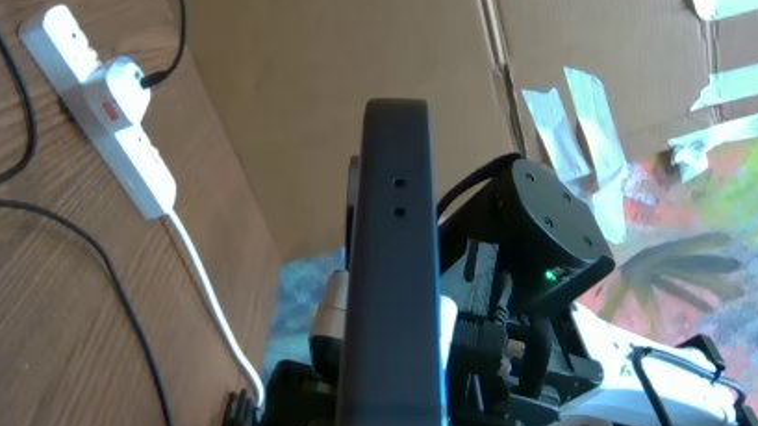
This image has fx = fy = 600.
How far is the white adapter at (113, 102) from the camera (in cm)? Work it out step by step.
True size ≈ 20.0 cm
Edge pixels: (49, 10), (175, 191)
Apparent size = √((175 − 49)² + (191 − 10)²) = 221 px
Depth = focal length × true size ÷ apparent size = 600 × 20.0 ÷ 221 = 54.3 cm
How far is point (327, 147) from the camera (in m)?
0.973
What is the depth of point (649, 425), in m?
0.416
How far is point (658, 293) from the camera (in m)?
1.136
